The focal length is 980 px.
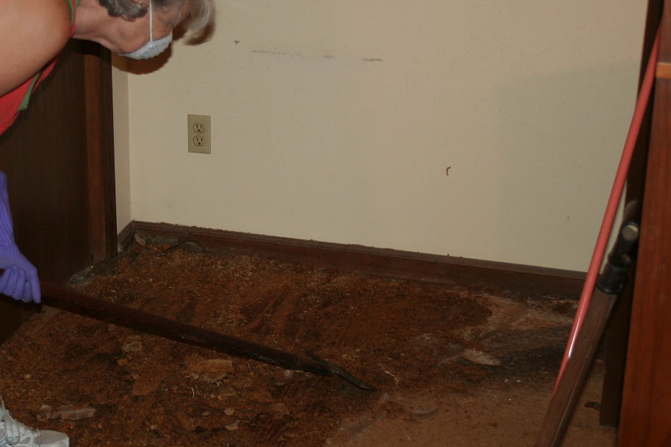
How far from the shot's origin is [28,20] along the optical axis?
4.75ft

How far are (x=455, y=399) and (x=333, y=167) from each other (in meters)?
0.94

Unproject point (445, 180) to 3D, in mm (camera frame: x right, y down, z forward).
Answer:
(331, -132, 3031)

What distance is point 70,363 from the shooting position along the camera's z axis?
98.5 inches

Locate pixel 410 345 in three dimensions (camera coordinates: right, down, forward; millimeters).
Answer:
(202, 334, 2704)

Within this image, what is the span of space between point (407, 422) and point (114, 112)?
1.40 meters

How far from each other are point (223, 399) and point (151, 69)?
1.21 metres

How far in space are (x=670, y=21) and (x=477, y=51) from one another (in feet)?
5.37

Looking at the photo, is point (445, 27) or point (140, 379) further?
point (445, 27)

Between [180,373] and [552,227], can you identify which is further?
[552,227]

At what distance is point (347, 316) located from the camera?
2865 millimetres

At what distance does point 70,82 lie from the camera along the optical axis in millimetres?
2802

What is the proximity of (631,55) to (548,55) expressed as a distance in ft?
0.72

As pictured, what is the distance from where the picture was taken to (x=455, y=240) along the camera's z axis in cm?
309

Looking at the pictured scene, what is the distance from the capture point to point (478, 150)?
2974mm

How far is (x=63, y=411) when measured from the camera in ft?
7.46

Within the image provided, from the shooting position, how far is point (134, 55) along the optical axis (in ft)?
5.73

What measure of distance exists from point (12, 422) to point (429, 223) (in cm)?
150

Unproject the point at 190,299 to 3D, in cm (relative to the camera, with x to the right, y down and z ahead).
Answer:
(-44, 23, 292)

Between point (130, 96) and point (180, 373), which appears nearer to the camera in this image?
point (180, 373)

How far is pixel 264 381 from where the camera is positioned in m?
2.46
